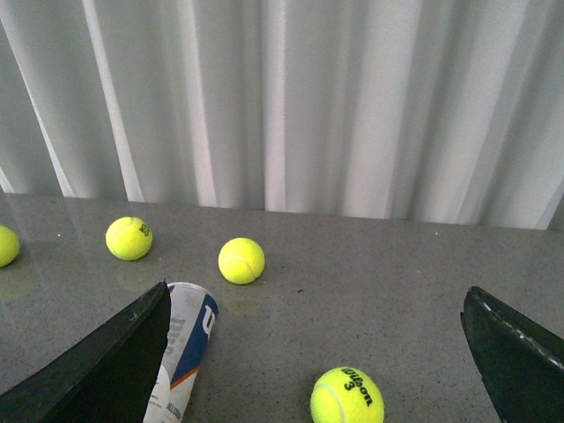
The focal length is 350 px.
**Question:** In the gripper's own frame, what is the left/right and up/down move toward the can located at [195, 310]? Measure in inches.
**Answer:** 4.2 in left and 8.6 in down.

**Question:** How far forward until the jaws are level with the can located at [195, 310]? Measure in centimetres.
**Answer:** 21.0 cm.

